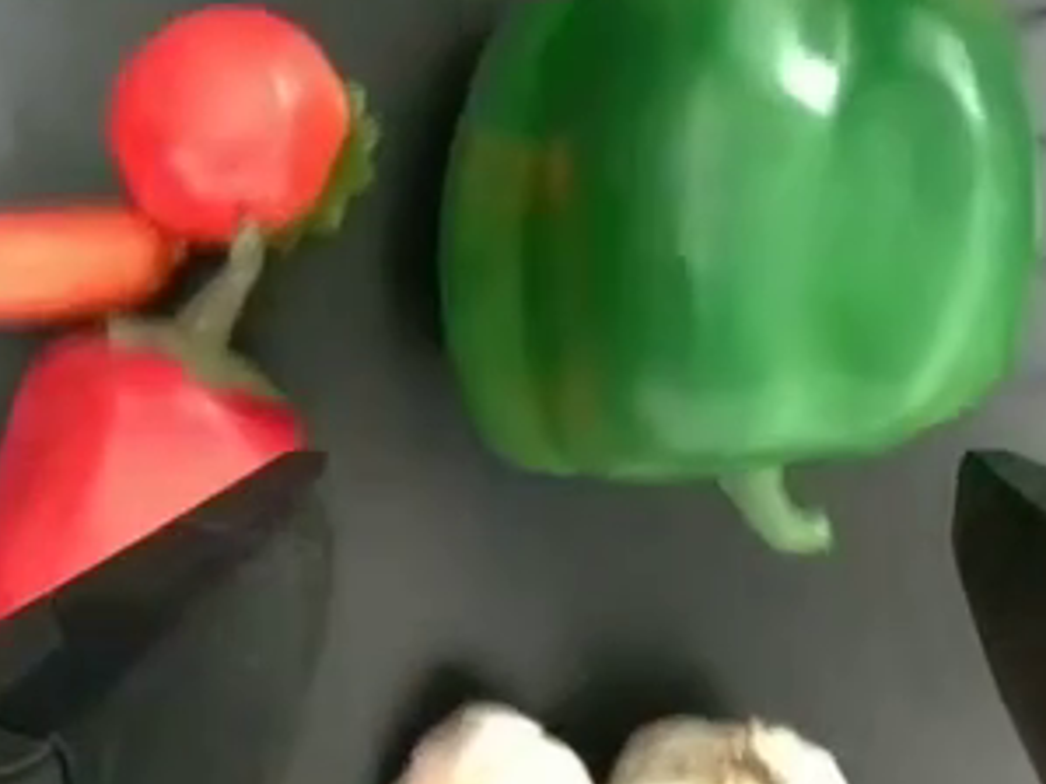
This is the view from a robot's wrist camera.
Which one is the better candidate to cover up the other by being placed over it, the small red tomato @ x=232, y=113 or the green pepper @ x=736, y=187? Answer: the green pepper
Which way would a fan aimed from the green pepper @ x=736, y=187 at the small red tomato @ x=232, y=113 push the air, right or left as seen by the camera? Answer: left
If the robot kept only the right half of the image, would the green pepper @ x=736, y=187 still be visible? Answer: yes
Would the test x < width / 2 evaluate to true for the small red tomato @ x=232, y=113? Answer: yes
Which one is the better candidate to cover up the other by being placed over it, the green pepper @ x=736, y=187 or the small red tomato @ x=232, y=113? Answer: the green pepper
